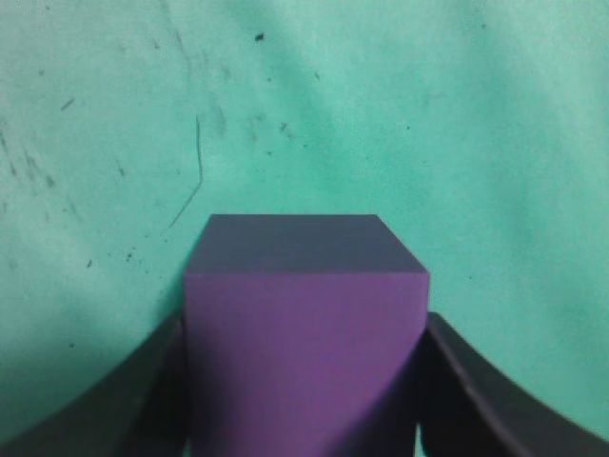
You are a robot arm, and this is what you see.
Work out how far the surface at (181, 367) is from the camera's viewpoint. Report lengths in centimetres. Answer in JSON.
Answer:
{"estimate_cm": 10.0}
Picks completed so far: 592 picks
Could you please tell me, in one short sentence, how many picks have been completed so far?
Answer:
So far, 592 picks have been completed.
Judging from the image, how far is the surface at (186, 407) from the surface at (459, 222) (centimetres)? Answer in JSON.
Answer:
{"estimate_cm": 10.5}
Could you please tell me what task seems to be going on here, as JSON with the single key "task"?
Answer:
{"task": "gripping or picking up an object"}
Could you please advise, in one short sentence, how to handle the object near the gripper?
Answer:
Please hold it gently by its opposite sides and keep it level as you lift it.
Determine the distance from the cube block at (304, 333) to the spot at (428, 143). Report lengths in centimetres. Answer in JSON.
Answer:
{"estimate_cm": 8.2}
the depth at the spot at (428, 143) (centimetres)? Answer in JSON.
Answer:
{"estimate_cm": 15.4}
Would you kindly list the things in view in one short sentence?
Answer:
I can see a purple block-like object, dark gripper fingers and a green surface with dark marks.
